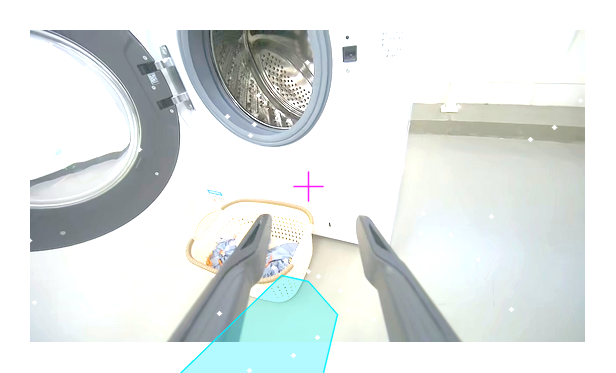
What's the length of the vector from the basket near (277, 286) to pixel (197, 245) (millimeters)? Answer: 240
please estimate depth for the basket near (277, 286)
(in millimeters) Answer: 417
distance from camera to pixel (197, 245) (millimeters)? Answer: 529
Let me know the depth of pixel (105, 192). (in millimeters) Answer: 421
